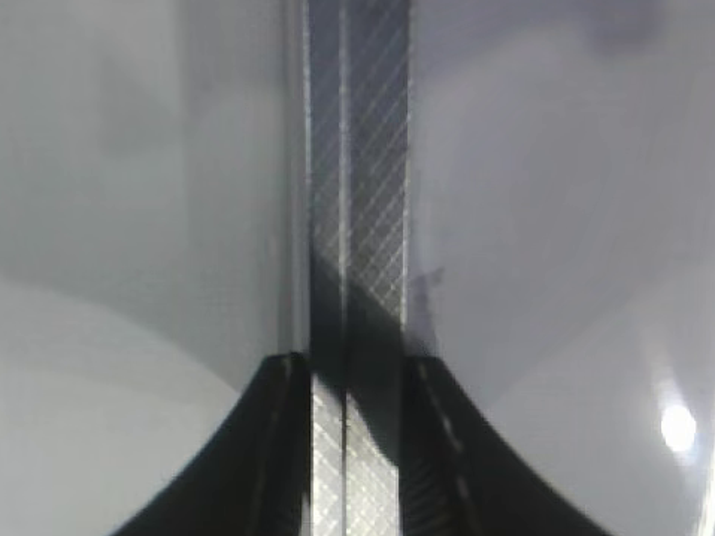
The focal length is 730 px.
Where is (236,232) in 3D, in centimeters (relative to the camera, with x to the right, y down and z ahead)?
(-2.0, -0.6, 12.2)

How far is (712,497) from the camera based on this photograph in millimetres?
162

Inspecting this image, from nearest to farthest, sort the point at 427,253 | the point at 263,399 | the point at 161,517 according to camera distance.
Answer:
the point at 161,517, the point at 263,399, the point at 427,253

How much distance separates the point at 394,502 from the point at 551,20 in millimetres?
89

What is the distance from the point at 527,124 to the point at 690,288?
1.88 inches

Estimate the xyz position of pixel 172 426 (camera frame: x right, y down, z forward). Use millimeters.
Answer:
(-33, 28, 133)

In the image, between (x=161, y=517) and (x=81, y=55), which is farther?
(x=81, y=55)

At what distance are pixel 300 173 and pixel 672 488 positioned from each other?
0.105m

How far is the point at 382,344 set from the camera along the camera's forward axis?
12.6 cm

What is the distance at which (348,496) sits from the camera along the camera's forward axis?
0.136 metres

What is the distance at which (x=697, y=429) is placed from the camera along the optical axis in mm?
154

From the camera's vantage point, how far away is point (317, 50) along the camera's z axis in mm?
108

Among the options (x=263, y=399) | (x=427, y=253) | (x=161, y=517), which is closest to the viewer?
(x=161, y=517)

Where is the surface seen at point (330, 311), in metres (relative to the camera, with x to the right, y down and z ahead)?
(-0.004, 0.007, 0.122)

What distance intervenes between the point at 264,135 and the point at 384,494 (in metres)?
0.069

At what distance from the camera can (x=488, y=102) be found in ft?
0.391

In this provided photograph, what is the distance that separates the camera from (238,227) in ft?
0.401

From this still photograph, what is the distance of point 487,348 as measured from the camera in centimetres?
13.7

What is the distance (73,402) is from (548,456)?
0.089 meters

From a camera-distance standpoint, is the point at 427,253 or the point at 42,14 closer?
the point at 42,14

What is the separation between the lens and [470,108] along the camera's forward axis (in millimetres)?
119

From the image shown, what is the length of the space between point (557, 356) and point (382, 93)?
0.202 feet
